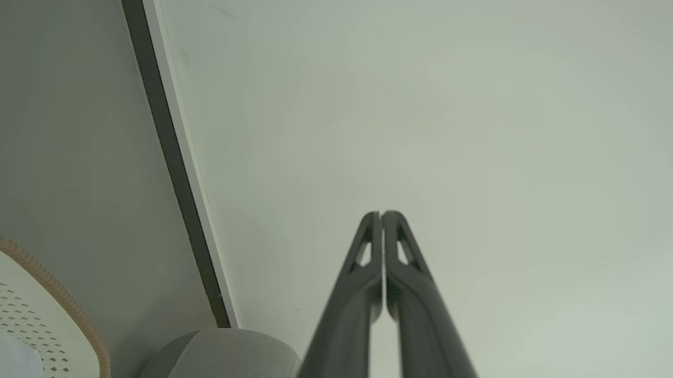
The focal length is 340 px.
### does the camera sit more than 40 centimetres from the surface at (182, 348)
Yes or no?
yes

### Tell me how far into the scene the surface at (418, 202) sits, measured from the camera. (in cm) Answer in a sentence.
The camera is 75.6 centimetres from the surface at (418, 202).

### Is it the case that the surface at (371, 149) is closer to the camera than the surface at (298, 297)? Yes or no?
yes

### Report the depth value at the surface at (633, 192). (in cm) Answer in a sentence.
I'd estimate 66.0 centimetres.

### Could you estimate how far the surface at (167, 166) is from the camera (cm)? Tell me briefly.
About 80.0 centimetres.

